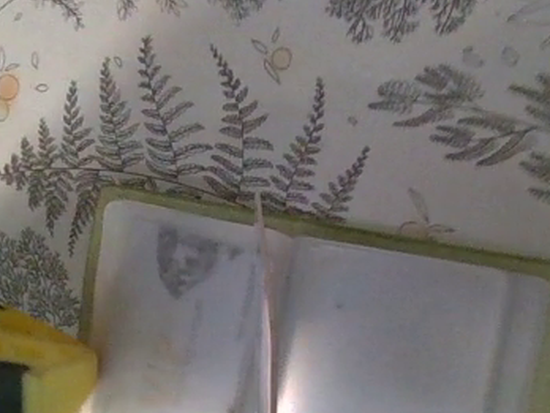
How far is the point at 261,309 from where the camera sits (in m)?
0.20

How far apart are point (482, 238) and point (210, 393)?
10.0cm

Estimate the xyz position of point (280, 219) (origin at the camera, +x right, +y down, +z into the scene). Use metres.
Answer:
(0.002, 0.004, 0.207)

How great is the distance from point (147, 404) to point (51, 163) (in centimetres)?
10.4

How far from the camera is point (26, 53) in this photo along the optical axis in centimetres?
25.8

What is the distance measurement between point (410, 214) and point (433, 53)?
4.9cm

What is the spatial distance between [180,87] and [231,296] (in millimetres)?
78

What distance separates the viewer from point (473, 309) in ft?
0.56

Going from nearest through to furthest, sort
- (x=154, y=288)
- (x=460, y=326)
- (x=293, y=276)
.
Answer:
1. (x=460, y=326)
2. (x=293, y=276)
3. (x=154, y=288)

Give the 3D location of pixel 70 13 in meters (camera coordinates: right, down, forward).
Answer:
(-0.082, -0.077, 0.249)

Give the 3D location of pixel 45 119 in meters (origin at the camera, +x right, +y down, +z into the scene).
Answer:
(-0.094, -0.035, 0.251)

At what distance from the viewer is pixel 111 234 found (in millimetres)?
233

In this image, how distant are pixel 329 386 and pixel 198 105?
4.23 inches

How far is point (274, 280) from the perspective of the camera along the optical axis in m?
0.20

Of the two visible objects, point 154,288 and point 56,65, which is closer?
point 154,288

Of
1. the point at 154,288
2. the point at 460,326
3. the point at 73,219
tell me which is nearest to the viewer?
the point at 460,326

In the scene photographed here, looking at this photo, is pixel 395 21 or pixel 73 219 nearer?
pixel 395 21

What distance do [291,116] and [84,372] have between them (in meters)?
0.11

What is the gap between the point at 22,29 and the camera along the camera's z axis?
259 mm

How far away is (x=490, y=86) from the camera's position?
18.3cm

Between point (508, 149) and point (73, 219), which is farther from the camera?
point (73, 219)

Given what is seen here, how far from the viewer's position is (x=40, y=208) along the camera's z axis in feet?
0.82

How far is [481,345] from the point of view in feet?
0.55
